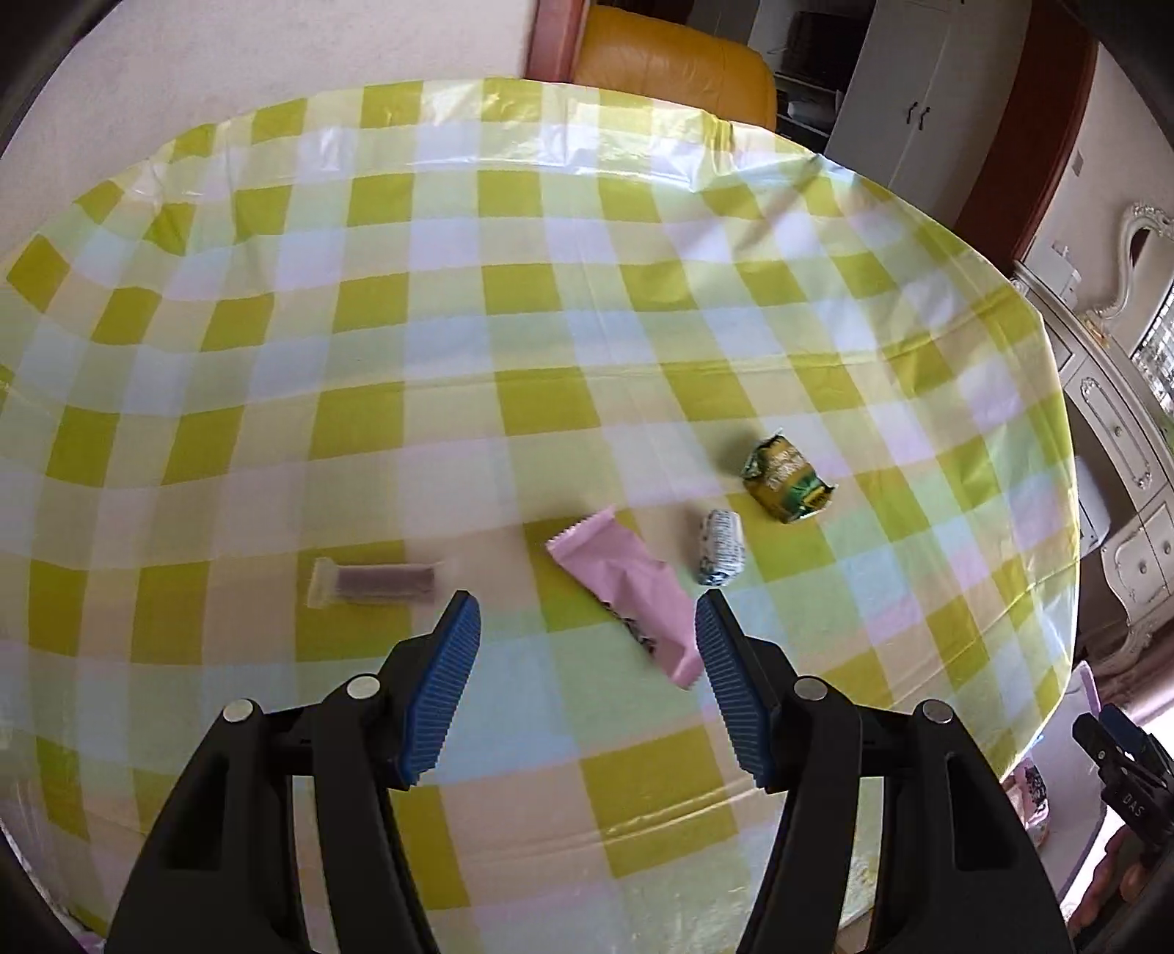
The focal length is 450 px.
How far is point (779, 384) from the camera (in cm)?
31.1
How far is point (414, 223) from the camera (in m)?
0.307
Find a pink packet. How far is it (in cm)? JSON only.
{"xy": [628, 591], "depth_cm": 18.3}
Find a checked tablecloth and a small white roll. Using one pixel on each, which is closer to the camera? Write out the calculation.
Checked tablecloth: at (513, 293), depth: about 31.1 cm
Small white roll: at (720, 547), depth: about 20.2 cm
Comparison: 20.2 < 31.1
Closer to the camera: small white roll
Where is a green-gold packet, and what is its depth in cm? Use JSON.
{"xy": [787, 478], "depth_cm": 23.3}
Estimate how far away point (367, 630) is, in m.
0.171
